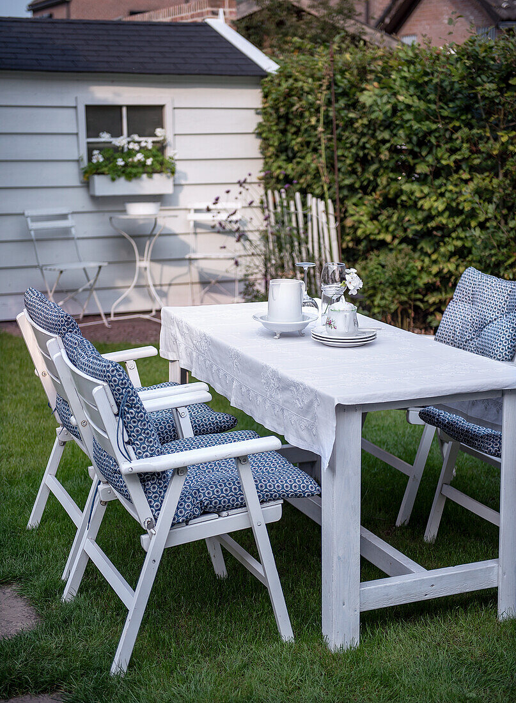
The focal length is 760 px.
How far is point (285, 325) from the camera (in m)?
3.01
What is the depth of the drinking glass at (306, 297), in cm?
322.9
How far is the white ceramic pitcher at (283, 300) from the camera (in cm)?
301.6
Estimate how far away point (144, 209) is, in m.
7.53
